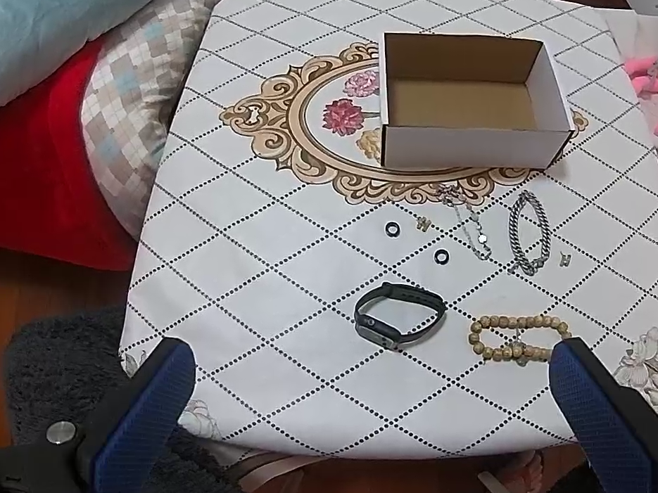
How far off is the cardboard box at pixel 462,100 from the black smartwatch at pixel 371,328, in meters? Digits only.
0.266
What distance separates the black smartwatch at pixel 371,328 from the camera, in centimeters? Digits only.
35.6
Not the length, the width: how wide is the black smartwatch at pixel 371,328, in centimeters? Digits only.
6.9
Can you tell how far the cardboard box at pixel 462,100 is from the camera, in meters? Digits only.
0.461
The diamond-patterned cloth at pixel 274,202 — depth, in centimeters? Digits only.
41.3
